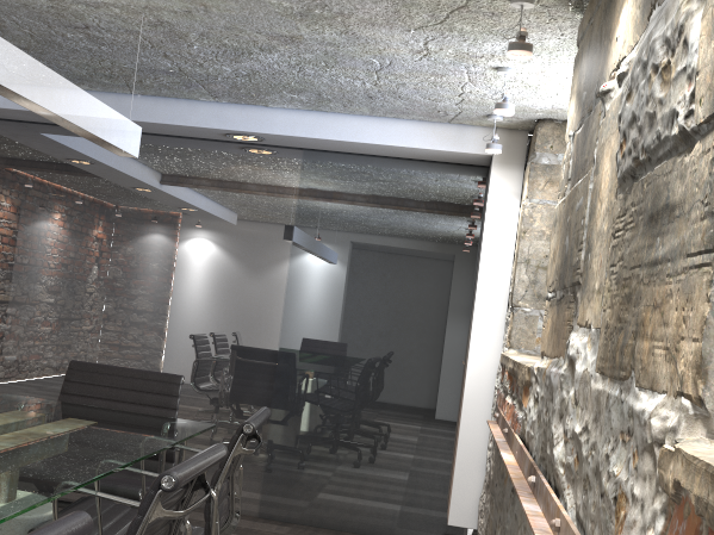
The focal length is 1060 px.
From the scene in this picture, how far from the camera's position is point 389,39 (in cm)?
383

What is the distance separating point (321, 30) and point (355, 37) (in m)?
0.14

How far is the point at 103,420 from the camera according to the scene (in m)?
3.43

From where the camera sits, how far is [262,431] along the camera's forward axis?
5697mm

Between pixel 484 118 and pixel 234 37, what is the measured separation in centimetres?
151

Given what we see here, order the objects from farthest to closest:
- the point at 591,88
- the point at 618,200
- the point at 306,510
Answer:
1. the point at 306,510
2. the point at 591,88
3. the point at 618,200

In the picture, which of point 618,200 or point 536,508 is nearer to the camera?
point 618,200

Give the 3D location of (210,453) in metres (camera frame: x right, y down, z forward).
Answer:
(-0.31, 0.39, 2.21)

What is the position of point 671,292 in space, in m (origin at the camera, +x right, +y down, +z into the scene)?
(0.41, 0.03, 1.42)

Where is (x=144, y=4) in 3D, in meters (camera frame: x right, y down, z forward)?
(-0.74, -0.93, 3.68)

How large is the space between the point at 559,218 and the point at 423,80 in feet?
4.99

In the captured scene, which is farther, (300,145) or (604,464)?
(300,145)

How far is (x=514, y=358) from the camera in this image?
4.16 metres

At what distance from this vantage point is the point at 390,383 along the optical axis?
5628mm

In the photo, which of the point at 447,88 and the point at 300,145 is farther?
the point at 300,145

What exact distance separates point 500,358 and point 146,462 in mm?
1936

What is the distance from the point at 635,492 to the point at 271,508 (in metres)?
4.39

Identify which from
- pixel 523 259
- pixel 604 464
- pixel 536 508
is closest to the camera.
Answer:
pixel 604 464

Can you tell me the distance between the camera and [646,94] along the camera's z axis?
172 cm

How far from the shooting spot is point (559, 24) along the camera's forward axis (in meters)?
3.43

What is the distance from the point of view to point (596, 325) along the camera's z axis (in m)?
2.10

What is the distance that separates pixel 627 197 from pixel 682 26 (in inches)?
16.7

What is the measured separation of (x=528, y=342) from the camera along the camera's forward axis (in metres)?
4.89
